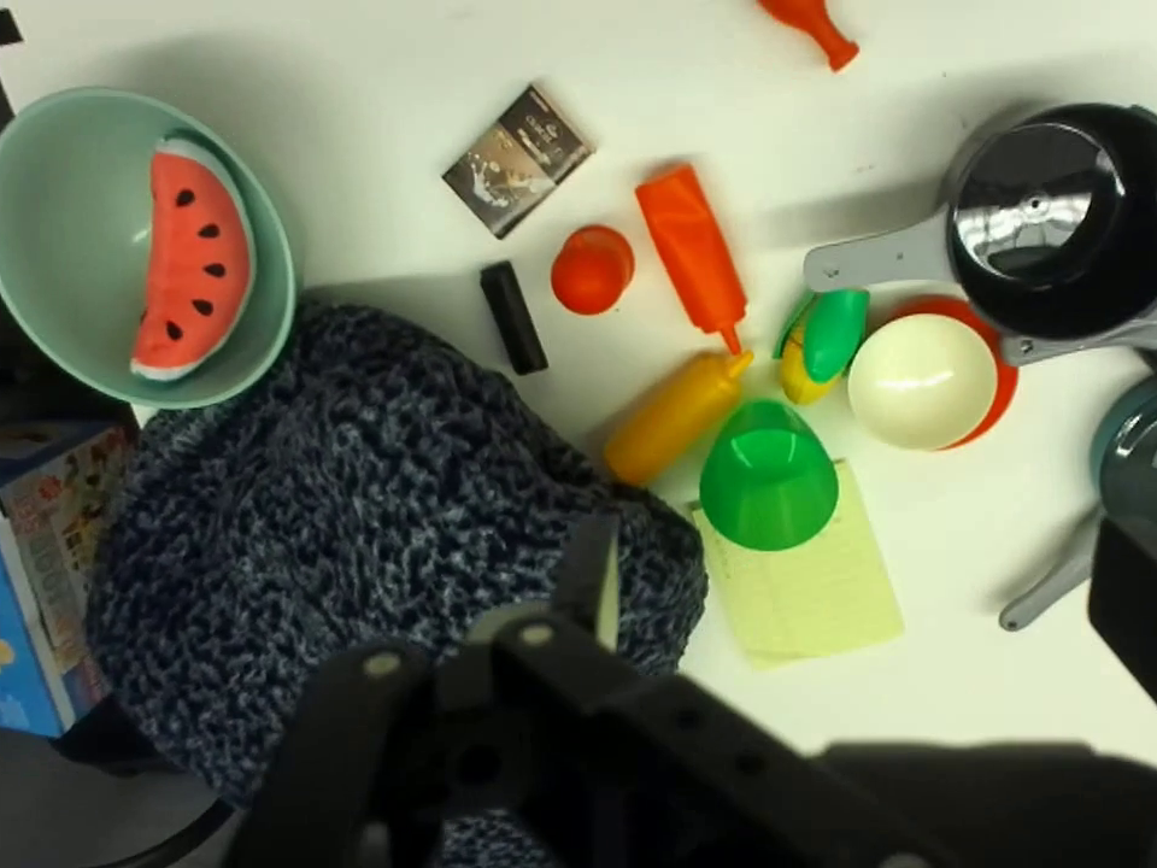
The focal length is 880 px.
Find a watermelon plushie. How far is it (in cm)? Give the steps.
Pixel: (198, 264)
Opposite edges: (185, 374), (207, 167)
Size in pixels = √((207 − 185)² + (374 − 167)²) = 208 px
Physical size ≈ 11.3 cm
Depth = focal length × physical size / size in pixels = 880 × 11.3 / 208 = 47.8 cm
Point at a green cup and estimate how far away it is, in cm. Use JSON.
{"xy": [770, 478], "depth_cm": 53.6}
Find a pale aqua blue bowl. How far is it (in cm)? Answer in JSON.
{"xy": [50, 253], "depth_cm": 48.4}
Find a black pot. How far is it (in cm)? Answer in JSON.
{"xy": [1068, 222], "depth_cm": 48.3}
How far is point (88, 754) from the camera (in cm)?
109.1
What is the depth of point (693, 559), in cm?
47.0
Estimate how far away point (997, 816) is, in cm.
8.7
